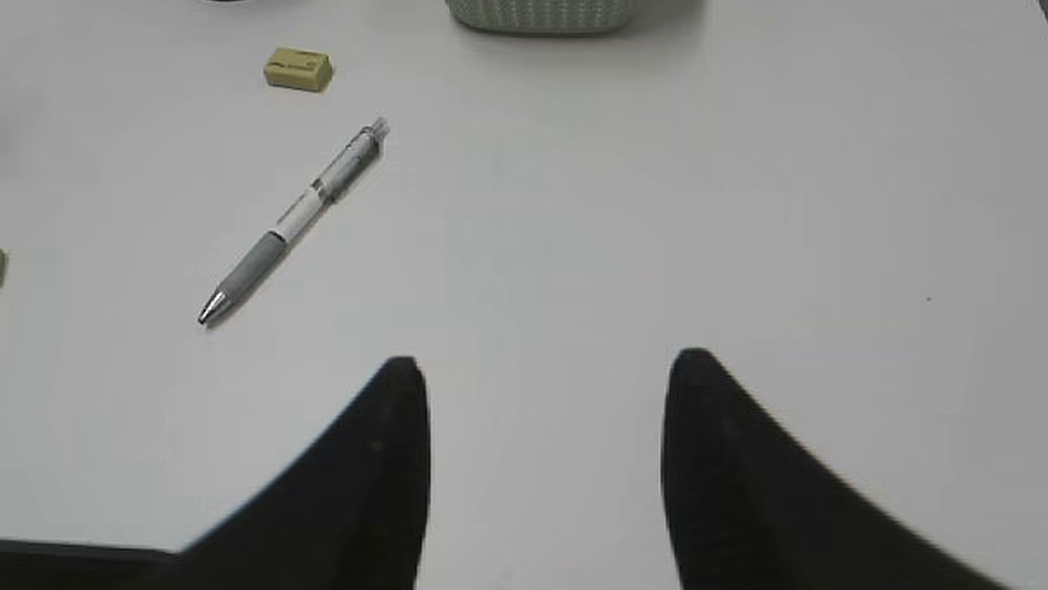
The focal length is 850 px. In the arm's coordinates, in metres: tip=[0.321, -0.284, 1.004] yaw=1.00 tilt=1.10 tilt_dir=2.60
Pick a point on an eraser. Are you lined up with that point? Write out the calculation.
Eraser: pixel (289, 68)
Where the gripper would land if lowered straight down: below the picture
Gap right in the picture ≈ -0.154 m
Gap up in the picture ≈ 0.330 m
Picture right, in the arm's axes = (cos(yaw), sin(yaw)) = (cos(1.00), sin(1.00)) = (0.540, 0.841)
Picture up, in the arm's axes = (-sin(yaw), cos(yaw)) = (-0.841, 0.540)
Move = gap right × picture right + gap up × picture up = -0.154 × (0.540, 0.841) + 0.330 × (-0.841, 0.540) = (-0.361, 0.049) m
Goal = tip + move = (0.321, -0.284) + (-0.361, 0.049) = (-0.040, -0.235) m
Length of the move = √((-0.361)² + 0.049²) = 0.364 m
Lined up (within 0.02 m)? 0.364 ≥ 0.02, so no
